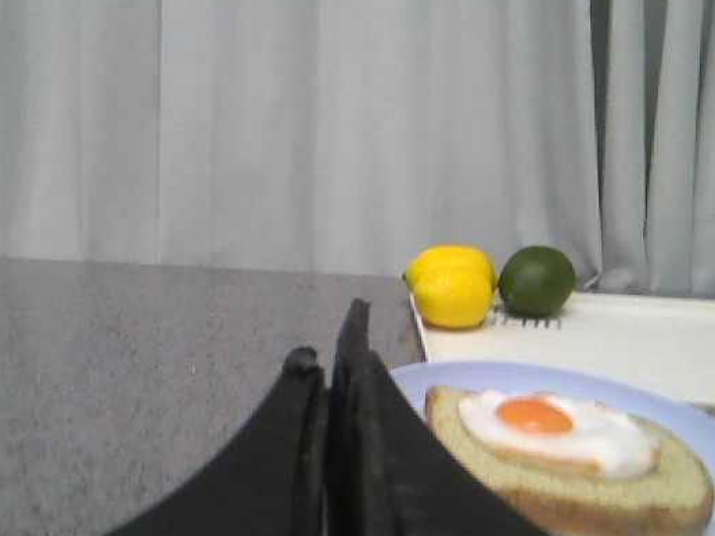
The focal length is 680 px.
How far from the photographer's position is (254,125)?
0.762m

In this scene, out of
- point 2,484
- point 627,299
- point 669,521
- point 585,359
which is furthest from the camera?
point 627,299

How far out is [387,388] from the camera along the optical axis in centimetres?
10.5

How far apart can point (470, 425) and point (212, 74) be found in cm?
53.0

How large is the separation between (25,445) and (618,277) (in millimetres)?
666

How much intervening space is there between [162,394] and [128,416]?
0.037 metres

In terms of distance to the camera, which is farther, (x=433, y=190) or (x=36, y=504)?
(x=433, y=190)

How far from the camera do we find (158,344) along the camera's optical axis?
55.1 centimetres

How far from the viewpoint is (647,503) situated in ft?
1.051

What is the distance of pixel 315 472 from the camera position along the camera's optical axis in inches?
3.52

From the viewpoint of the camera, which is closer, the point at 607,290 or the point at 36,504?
the point at 36,504

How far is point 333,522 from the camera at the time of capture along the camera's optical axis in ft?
0.328

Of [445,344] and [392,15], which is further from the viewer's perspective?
[392,15]

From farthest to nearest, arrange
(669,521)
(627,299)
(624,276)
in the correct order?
(624,276), (627,299), (669,521)

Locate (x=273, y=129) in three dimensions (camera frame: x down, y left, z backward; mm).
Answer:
(-158, 95, -765)

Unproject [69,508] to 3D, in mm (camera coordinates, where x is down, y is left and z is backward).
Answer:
(115, 138, -329)

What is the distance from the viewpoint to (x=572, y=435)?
1.167 feet

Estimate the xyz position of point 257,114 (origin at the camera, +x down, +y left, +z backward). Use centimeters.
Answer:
(-17.4, 11.3, -75.9)

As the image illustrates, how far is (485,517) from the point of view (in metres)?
0.071

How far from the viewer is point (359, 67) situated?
0.752 metres

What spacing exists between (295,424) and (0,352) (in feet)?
1.657

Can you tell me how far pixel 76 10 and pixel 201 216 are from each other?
0.260 meters

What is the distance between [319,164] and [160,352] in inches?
12.85
